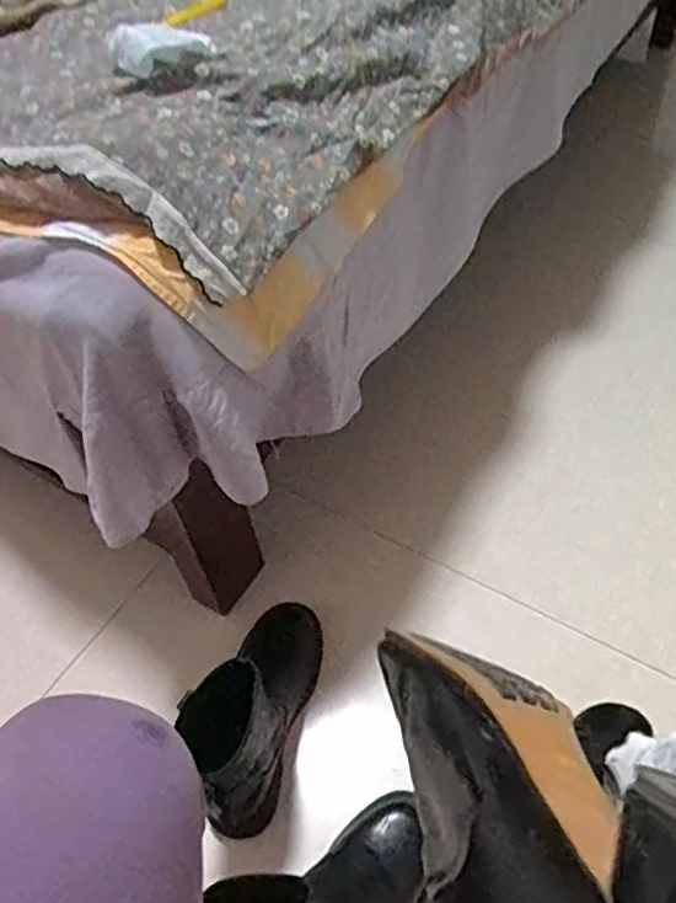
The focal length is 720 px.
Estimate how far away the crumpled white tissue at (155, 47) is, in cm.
61.4
